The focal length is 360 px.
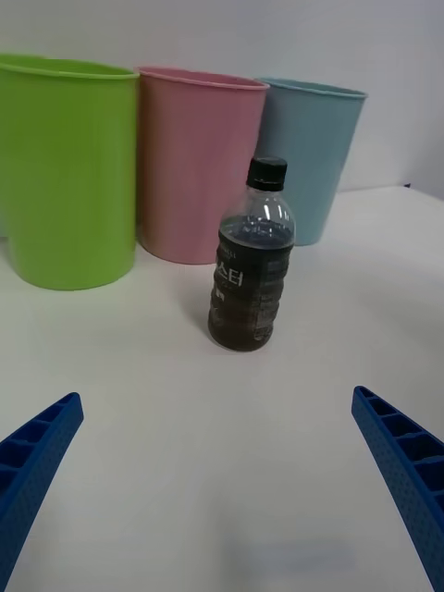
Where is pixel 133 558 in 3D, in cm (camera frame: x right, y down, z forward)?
(-5.0, 15.1, 20.9)

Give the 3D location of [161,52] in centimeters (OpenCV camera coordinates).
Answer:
(-8.0, -33.2, 48.6)

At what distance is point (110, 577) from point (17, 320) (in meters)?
0.265

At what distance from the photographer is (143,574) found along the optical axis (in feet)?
0.664

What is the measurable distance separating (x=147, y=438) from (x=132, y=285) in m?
0.221

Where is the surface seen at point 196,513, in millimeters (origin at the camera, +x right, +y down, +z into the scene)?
(-15, 139, 232)

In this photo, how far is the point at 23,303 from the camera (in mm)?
398

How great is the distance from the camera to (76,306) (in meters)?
0.403

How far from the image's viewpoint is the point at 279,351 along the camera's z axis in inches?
14.70

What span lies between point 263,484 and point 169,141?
0.359 m

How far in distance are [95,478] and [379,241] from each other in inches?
23.03

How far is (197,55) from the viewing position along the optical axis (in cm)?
51.2

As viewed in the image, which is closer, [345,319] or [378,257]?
[345,319]

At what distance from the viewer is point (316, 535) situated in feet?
0.755

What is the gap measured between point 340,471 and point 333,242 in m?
0.427

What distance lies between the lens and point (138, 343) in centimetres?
36.4

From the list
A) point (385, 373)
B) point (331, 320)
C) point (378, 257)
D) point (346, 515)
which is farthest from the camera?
point (378, 257)

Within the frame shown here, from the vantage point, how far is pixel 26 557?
20.4 centimetres

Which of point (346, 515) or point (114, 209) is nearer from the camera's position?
point (346, 515)

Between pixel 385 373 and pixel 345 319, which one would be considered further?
pixel 345 319

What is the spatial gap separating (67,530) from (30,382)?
13.3cm

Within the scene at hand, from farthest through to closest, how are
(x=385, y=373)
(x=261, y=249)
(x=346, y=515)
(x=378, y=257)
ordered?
(x=378, y=257)
(x=385, y=373)
(x=261, y=249)
(x=346, y=515)

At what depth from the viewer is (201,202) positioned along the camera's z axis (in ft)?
1.490
